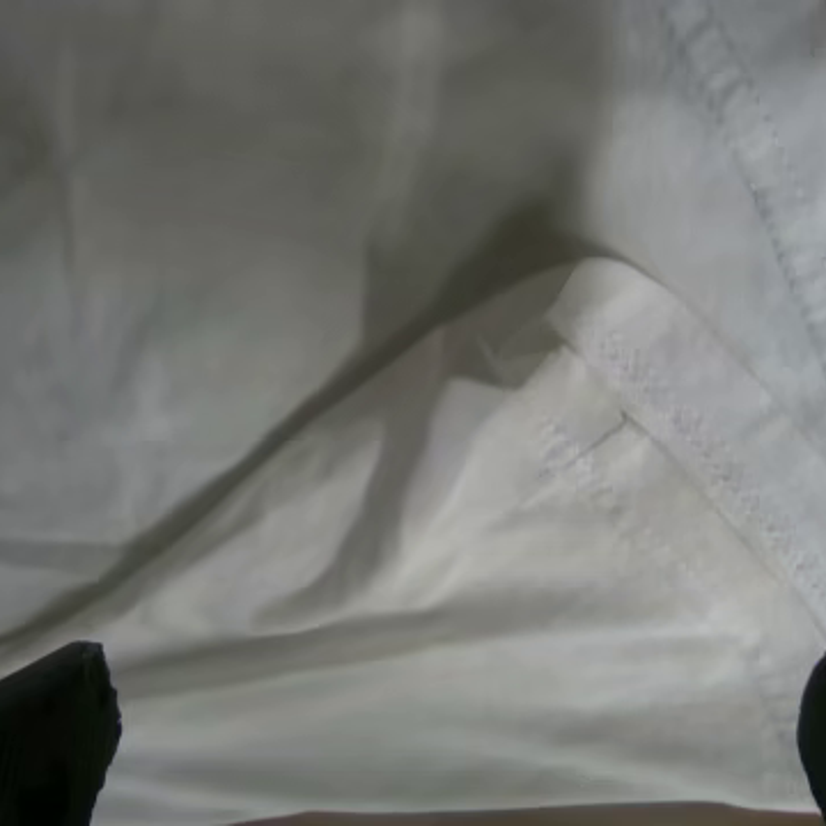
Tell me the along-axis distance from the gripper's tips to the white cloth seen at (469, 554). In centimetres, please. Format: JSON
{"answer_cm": 8.6}
